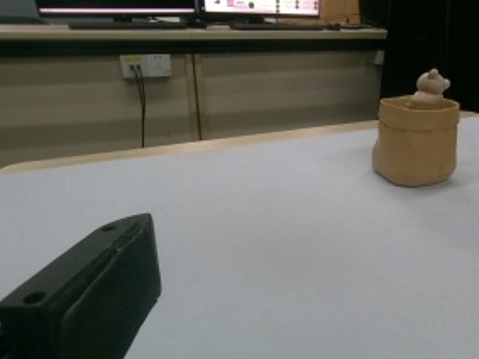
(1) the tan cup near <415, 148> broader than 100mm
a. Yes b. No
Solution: b
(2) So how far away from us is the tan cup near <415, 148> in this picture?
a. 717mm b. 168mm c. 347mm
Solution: c
